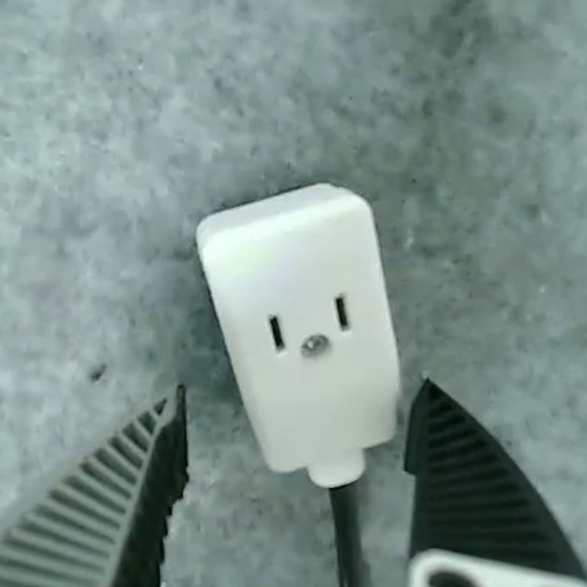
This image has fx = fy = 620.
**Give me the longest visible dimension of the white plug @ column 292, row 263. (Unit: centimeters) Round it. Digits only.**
6

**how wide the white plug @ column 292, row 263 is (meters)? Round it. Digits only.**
0.03

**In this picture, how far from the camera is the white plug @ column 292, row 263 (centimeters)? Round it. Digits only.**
11

